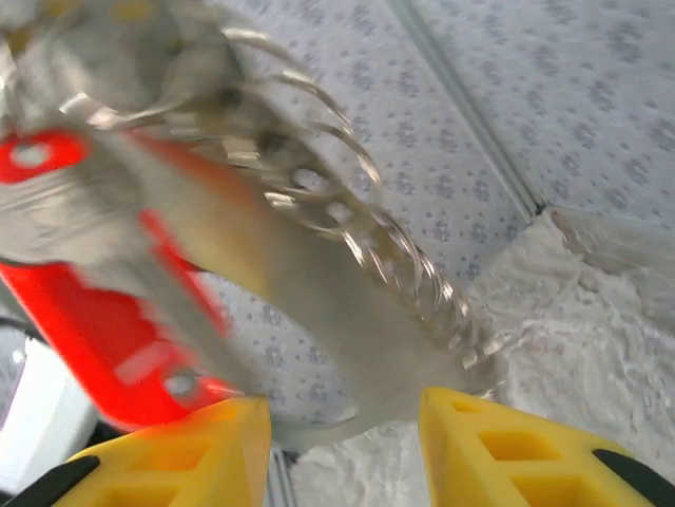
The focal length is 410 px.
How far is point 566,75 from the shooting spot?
54.5 centimetres

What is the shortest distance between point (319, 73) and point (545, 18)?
338 mm

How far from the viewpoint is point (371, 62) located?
699mm

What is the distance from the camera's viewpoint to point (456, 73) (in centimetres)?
71.8

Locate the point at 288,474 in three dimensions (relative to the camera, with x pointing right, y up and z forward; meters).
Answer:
(-0.096, -0.419, 0.777)

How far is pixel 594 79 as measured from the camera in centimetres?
51.6

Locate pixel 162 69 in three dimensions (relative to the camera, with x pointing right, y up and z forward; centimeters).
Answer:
(-3.7, 3.9, 8.7)

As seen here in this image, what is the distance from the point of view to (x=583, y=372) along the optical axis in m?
0.533

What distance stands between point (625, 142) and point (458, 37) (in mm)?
297

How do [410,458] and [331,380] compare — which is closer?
[410,458]

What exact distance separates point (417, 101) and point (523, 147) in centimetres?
21.3

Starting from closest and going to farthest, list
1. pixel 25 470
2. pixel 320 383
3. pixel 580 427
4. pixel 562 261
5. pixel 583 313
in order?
pixel 25 470 < pixel 580 427 < pixel 583 313 < pixel 562 261 < pixel 320 383

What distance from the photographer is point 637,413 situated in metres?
0.460

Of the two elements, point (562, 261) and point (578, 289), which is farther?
point (562, 261)

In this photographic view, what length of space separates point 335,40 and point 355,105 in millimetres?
106

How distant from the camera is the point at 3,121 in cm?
8.1

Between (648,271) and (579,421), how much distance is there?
0.786 feet

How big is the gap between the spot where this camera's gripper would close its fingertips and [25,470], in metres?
0.335

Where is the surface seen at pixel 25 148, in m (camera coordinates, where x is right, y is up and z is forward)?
(-0.063, 0.021, 0.082)

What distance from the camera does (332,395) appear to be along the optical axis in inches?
33.31

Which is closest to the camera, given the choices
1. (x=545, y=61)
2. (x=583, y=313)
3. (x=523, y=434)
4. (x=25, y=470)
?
(x=523, y=434)

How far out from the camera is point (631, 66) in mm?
464

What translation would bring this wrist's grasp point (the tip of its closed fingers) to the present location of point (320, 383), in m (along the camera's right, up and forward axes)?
(-0.039, -0.227, 0.737)

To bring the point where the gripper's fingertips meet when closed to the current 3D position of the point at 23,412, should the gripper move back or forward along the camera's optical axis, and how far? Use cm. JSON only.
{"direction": "forward", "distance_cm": 18.7}

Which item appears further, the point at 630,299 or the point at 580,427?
the point at 630,299

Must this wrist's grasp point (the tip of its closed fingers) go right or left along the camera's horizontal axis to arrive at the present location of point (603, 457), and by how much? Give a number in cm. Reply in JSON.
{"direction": "right", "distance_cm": 3.9}
